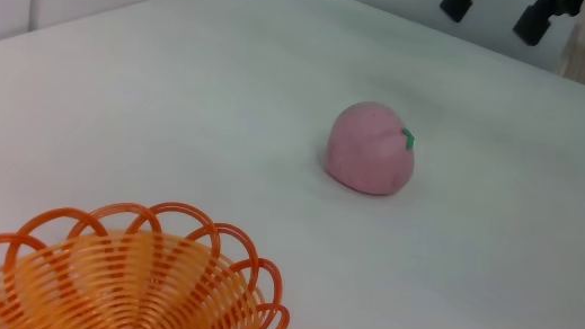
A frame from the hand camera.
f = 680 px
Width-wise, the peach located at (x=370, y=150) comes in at 5.7 cm.
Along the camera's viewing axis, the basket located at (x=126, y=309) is 29.6 cm out.
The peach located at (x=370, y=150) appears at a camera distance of 43.0 cm.
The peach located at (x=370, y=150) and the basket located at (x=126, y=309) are 18.6 cm apart.
